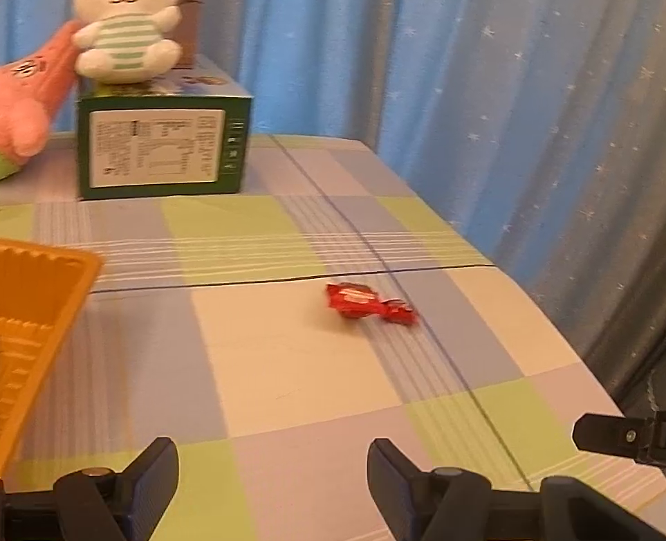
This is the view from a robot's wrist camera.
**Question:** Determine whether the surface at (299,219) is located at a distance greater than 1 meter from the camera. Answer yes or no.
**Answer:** no

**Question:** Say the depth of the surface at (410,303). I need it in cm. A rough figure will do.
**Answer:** 53 centimeters

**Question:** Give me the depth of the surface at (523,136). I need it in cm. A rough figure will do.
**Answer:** 100 centimeters

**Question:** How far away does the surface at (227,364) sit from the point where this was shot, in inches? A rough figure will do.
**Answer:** 16 inches

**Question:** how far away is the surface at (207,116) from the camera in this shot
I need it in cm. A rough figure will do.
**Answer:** 57 centimeters

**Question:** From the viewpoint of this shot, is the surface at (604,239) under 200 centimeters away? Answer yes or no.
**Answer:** yes

